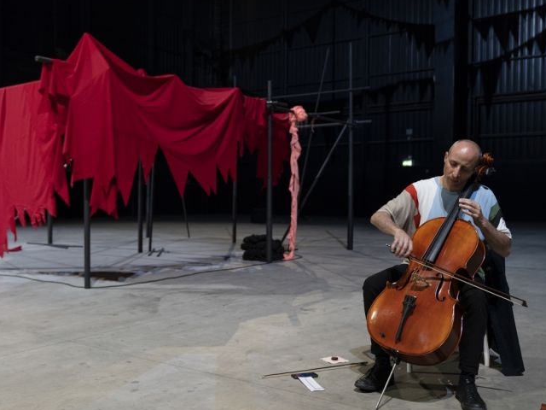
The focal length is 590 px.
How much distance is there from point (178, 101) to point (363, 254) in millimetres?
3963

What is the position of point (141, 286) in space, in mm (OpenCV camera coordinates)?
(-1300, 803, 5728)

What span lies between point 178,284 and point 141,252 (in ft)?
9.93

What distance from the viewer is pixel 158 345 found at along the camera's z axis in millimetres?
3539

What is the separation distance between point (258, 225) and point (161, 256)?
721 cm

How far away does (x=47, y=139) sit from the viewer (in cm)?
572

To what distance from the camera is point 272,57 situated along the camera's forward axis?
2037 centimetres

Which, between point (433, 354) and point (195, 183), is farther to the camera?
point (195, 183)

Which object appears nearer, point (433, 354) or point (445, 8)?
point (433, 354)

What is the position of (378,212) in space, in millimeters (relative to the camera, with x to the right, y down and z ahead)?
(520, 36, 2905)

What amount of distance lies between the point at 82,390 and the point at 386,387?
4.57ft

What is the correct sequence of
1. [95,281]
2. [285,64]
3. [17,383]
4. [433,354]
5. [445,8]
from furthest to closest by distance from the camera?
1. [285,64]
2. [445,8]
3. [95,281]
4. [17,383]
5. [433,354]

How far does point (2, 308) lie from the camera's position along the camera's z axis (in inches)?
181

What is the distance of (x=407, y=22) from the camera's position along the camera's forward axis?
1770 centimetres

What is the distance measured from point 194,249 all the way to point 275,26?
42.9 feet

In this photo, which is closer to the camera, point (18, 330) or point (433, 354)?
point (433, 354)

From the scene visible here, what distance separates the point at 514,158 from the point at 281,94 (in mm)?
7892

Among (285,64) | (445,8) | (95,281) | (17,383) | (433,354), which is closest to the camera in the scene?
(433,354)

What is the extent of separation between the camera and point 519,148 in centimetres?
1641

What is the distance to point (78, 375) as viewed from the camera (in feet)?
9.65

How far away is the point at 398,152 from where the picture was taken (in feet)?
59.3

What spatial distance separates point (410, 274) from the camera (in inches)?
102

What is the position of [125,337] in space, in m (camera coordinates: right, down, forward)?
(-0.94, 0.85, 3.72)
